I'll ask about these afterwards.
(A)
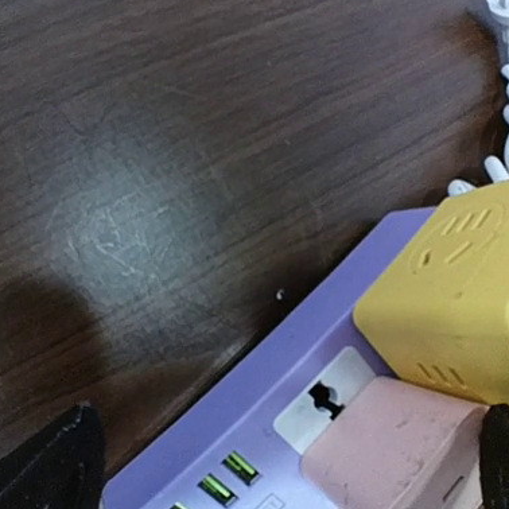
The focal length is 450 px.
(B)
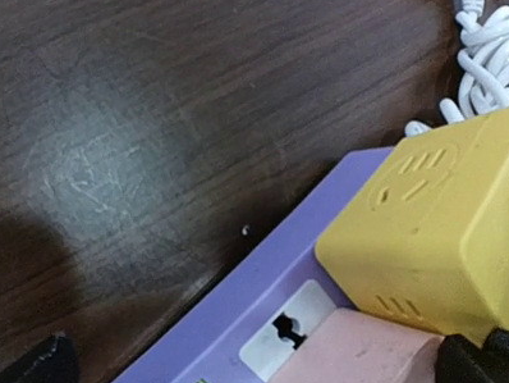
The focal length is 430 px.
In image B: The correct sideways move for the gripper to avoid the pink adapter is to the left.
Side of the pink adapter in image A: right.
